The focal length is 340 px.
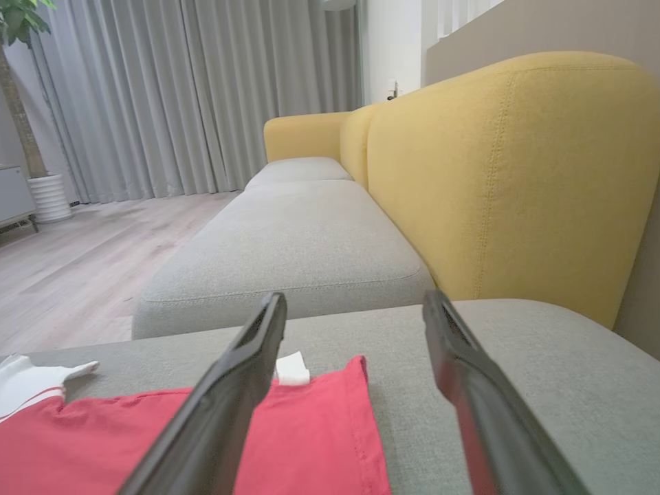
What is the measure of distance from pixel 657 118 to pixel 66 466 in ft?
2.508

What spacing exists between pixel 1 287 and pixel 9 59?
2480mm

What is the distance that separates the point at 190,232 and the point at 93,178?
204.6cm

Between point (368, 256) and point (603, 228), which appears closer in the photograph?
point (603, 228)

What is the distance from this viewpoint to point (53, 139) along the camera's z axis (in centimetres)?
333.3

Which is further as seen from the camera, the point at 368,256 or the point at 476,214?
the point at 368,256

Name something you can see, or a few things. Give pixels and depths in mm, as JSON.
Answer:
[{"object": "garment", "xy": [295, 441], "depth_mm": 225}]

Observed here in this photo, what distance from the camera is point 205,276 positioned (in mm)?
625

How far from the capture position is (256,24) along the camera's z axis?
3.227 meters

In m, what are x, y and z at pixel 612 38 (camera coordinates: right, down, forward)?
(0.513, -0.382, 0.593)

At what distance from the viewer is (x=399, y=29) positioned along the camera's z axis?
1.947m

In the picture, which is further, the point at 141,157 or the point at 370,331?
the point at 141,157

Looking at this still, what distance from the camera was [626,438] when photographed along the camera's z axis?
0.214 metres

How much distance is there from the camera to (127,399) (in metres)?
0.274

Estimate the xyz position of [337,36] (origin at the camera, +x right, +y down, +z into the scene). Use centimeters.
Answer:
(7.8, -196.4, 329.6)

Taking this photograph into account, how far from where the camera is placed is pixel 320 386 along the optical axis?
27.2 cm

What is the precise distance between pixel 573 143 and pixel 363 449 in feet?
1.609

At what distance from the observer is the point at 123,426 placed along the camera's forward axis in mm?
246
